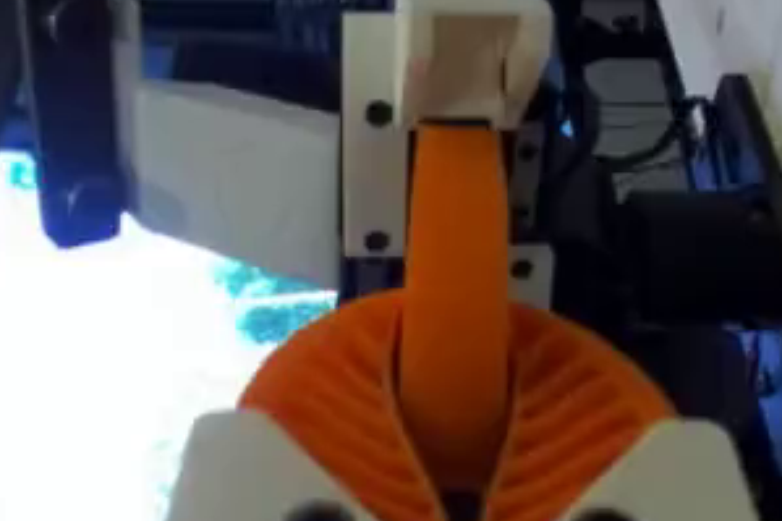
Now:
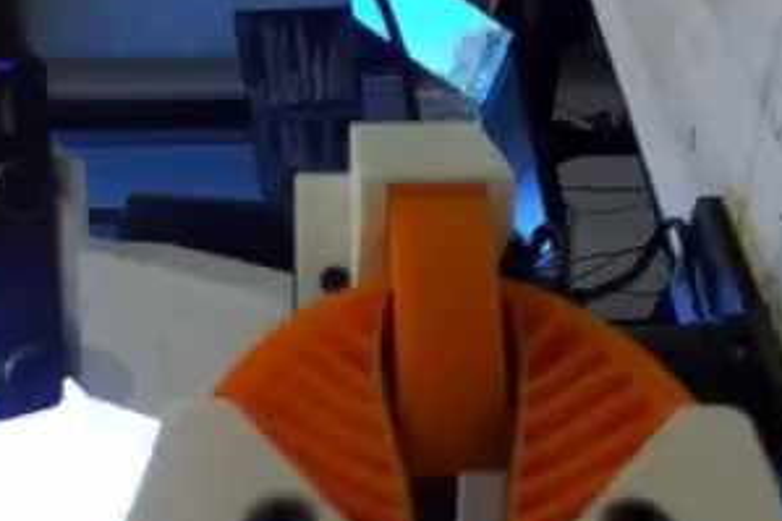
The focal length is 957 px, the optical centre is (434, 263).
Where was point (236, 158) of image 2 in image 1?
hidden
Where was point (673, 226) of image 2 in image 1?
[697, 104]
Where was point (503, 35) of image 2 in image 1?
out of view
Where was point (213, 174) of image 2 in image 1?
hidden
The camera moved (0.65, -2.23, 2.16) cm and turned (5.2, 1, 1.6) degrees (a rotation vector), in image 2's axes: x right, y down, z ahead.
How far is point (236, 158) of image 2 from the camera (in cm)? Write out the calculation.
Match in image 1: hidden, so can't triangulate
Depth ≈ 322.3 cm
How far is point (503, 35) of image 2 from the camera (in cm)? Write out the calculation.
Match in image 1: out of view, so can't triangulate
Depth ≈ 101.8 cm
